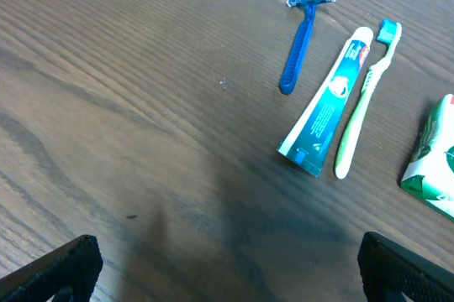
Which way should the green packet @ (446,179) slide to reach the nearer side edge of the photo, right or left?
Right
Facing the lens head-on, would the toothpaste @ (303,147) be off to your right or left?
Left
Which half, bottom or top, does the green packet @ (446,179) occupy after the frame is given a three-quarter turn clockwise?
Top
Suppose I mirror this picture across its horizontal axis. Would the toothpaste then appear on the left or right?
Right
